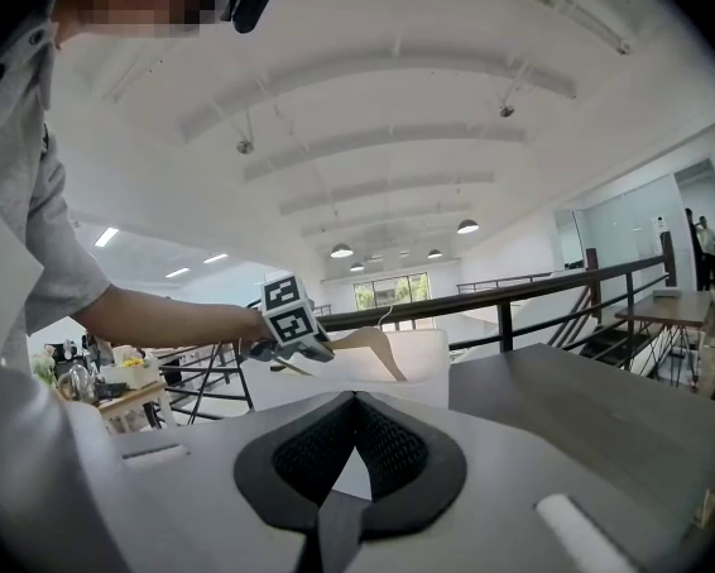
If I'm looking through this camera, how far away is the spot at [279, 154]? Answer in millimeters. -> 2938mm.
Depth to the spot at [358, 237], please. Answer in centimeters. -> 655.0cm.
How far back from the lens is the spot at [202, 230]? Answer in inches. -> 95.2in.
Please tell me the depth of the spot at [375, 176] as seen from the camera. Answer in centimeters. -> 401.8cm.
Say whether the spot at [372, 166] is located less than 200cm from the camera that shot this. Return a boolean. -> False
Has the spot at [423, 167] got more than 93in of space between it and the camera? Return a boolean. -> True
